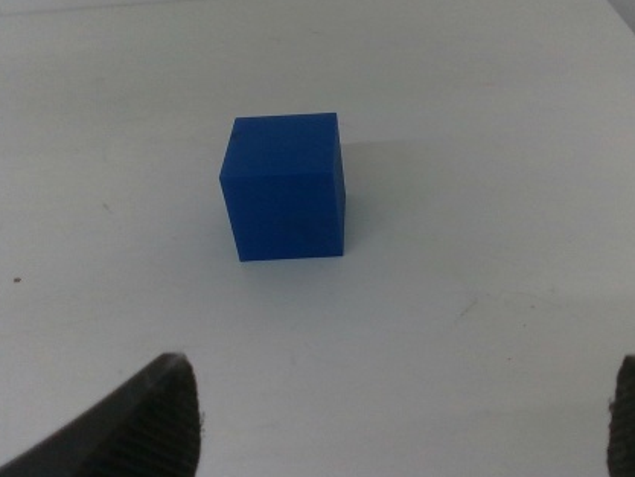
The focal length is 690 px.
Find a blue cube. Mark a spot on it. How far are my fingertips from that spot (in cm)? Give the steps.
Where the fingertips would meet: at (402, 405), depth ≈ 11.9 cm
Blue cube: at (283, 191), depth ≈ 30.5 cm
Forward = object depth - fingertip depth = 30.5 - 11.9 = 18.6 cm
Right of the fingertips ≈ -4.1 cm
Down from the fingertips ≈ -4.5 cm
Total distance = √(forward² + right² + down²) = √(18.6² + (-4.1)² + (-4.5)²) = 19.6 cm
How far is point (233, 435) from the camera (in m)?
0.259
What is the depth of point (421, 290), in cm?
31.2
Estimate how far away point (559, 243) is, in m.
0.331
